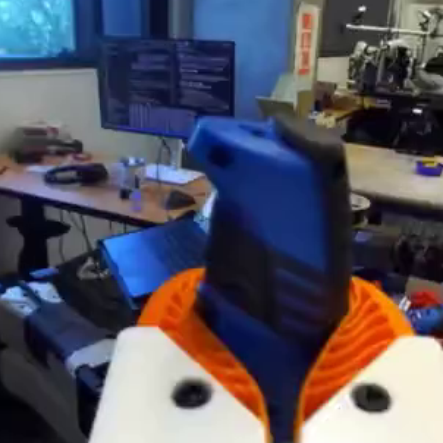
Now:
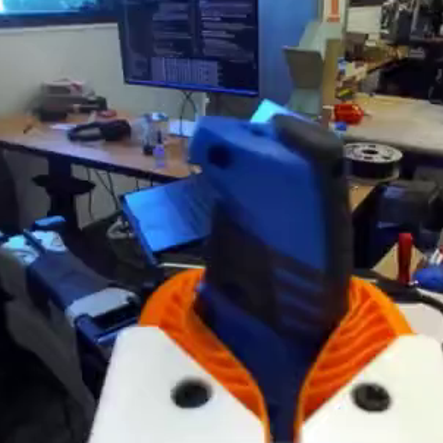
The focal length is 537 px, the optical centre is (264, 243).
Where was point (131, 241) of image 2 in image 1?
[103, 282]
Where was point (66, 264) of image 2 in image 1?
[64, 316]
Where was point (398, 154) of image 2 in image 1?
[366, 203]
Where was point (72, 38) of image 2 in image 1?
[50, 82]
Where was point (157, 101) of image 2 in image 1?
[134, 147]
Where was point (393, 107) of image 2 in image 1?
[361, 156]
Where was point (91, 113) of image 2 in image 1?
[67, 156]
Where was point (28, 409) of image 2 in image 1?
out of view
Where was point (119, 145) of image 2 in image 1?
[95, 189]
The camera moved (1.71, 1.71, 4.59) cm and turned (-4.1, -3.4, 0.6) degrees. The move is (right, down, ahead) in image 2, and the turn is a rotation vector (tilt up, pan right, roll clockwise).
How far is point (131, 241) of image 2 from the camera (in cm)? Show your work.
Same point in image 1: (103, 282)
Lens distortion: small
With the camera's turn undone = (103, 282) rotated by (4.1, 3.4, -0.6) degrees = (138, 245)
Parallax in x = 138 - 131 = 7 px, too small to triangulate
Depth by eye ≈ 292.8 cm
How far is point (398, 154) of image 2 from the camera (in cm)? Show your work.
Same point in image 1: (366, 203)
Lens distortion: small
With the camera's turn undone = (366, 203) rotated by (4.1, 3.4, -0.6) degrees = (400, 162)
Parallax in y = 162 - 154 = 8 px, too small to triangulate
Depth by eye ≈ 172.7 cm
